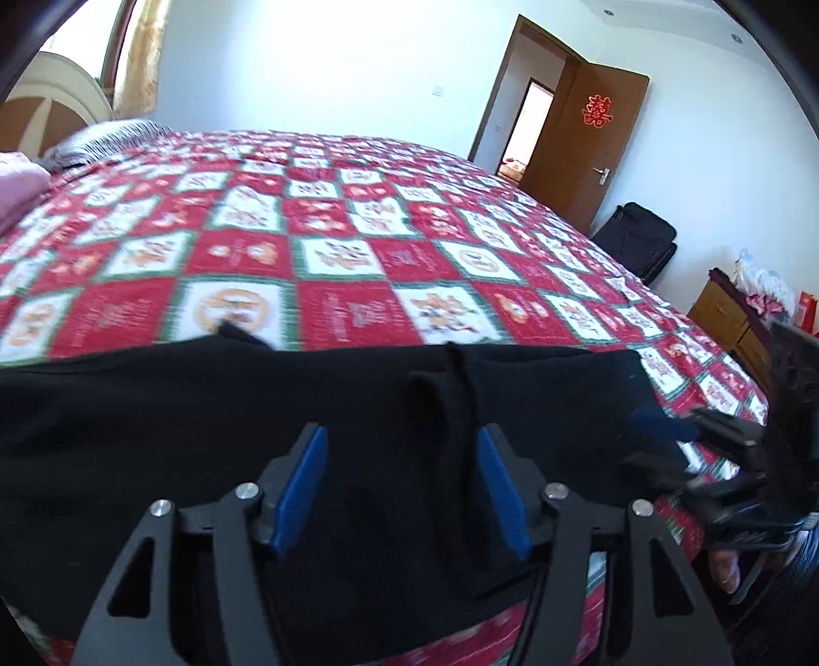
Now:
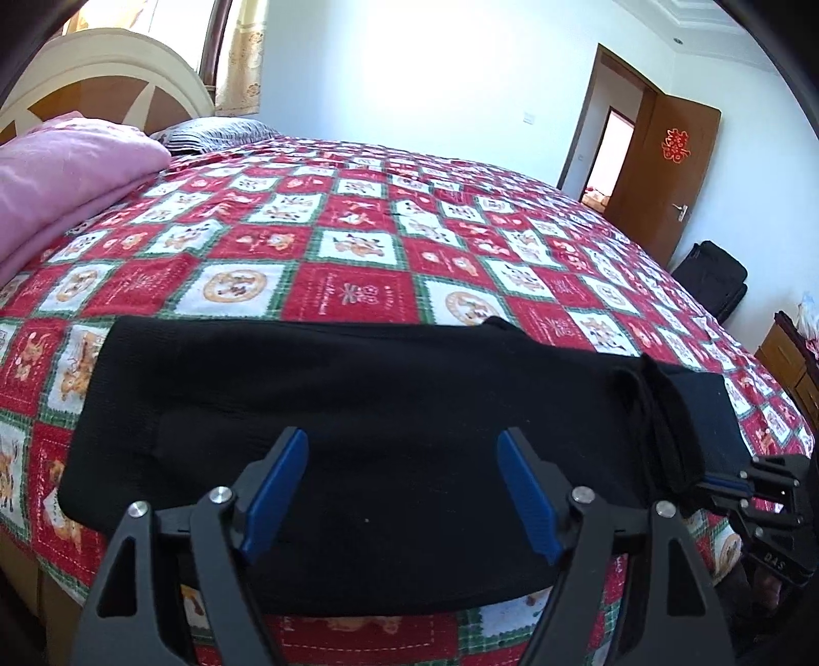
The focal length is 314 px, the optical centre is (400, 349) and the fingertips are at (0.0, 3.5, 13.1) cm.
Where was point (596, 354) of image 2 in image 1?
[401, 350]
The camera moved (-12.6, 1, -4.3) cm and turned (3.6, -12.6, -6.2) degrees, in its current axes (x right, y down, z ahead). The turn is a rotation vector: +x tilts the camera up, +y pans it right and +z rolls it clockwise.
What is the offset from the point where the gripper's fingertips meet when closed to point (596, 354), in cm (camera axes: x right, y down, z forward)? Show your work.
Same point in image 1: (401, 350)
Lens distortion: too large to triangulate
Depth by eye: about 22.0 cm
Right of the camera: about 16.0 cm
Down from the camera: about 0.4 cm
Offset = (right, down, depth) - fingertips = (16.0, 0.4, 22.0) - (0.0, 3.5, 13.1) = (16.0, -3.1, 8.9) cm
Between the fingers? no
